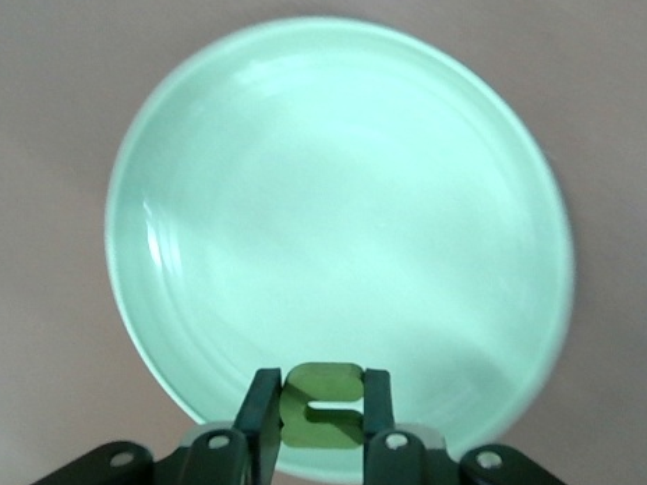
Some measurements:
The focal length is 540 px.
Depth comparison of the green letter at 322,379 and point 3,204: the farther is point 3,204.
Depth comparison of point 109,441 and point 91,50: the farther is point 109,441.
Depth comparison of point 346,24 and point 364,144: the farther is point 364,144.
